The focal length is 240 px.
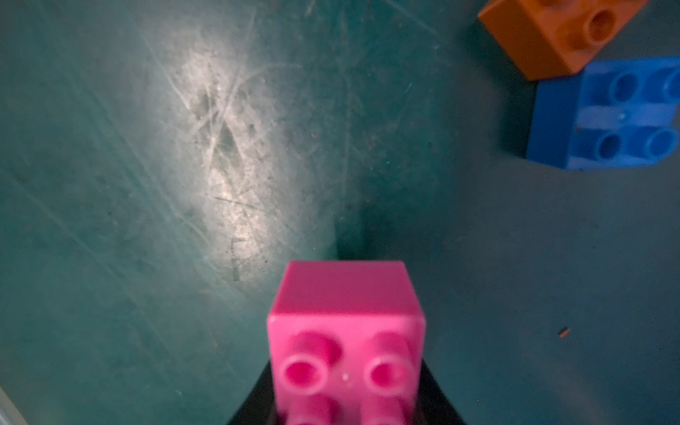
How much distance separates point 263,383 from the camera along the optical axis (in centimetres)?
7.5

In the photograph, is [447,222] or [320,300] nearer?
[320,300]

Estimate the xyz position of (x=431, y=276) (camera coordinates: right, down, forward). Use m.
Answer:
(0.046, 0.031, 0.116)

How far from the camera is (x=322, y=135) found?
0.096 meters

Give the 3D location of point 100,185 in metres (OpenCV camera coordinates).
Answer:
(-0.100, -0.009, 0.100)

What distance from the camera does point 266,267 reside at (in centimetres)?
11.3

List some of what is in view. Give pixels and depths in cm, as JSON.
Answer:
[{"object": "pink brick", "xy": [346, 323], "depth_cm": 6.1}]

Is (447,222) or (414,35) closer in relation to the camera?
(414,35)

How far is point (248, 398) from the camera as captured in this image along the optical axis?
0.229 ft

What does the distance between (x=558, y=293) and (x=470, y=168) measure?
0.081 metres

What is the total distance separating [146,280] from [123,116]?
7.0 centimetres

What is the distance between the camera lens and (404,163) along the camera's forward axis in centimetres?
9.9

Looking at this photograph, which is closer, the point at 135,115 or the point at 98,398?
the point at 135,115

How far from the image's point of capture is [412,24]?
0.085 metres

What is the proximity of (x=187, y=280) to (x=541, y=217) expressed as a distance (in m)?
0.167

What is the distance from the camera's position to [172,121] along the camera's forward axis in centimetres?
9.3

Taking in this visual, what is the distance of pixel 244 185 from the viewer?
10.1 centimetres

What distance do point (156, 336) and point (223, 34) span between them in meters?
0.137
